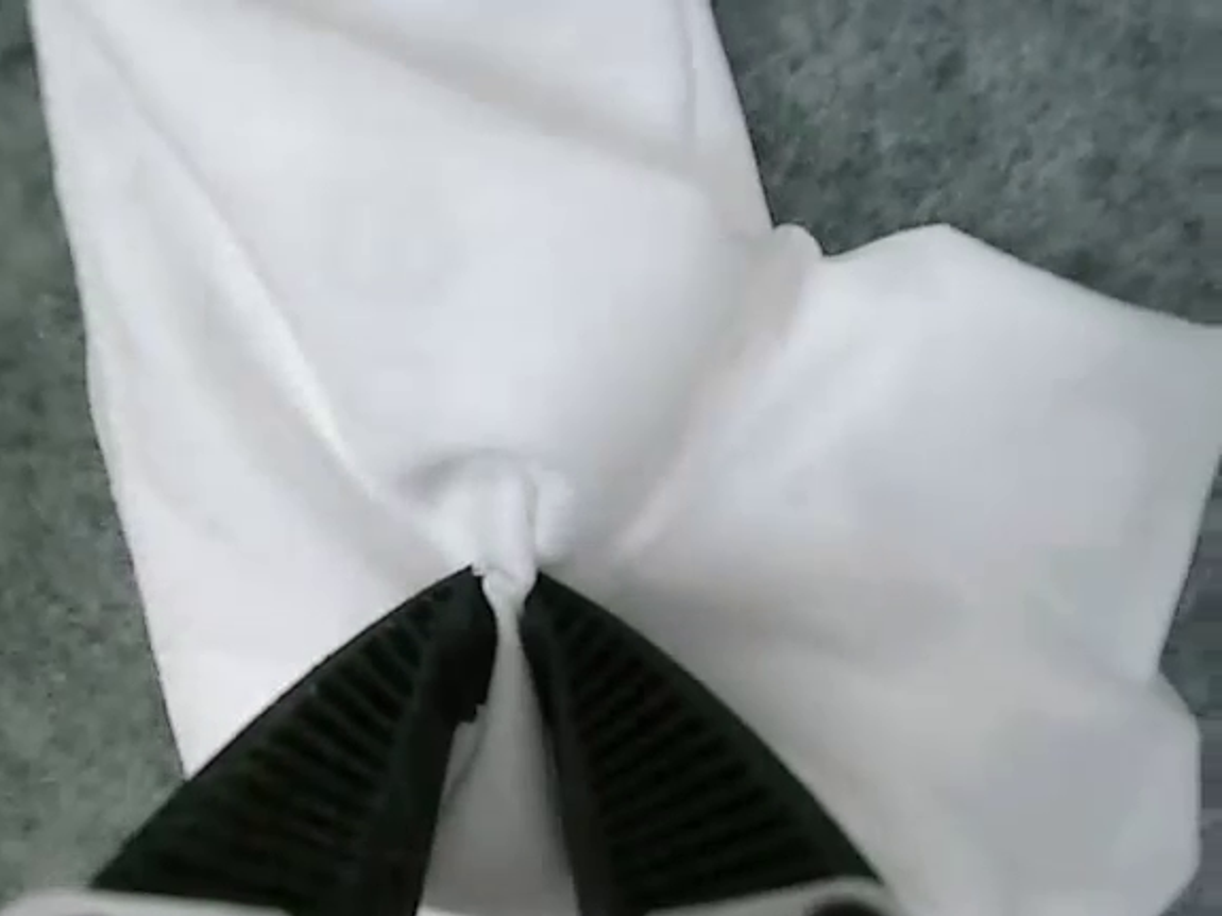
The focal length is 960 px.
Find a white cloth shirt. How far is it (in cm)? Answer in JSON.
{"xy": [396, 279], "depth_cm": 12.7}
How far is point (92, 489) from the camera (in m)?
0.15
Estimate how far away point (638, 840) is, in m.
0.09
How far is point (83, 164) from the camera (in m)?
0.12
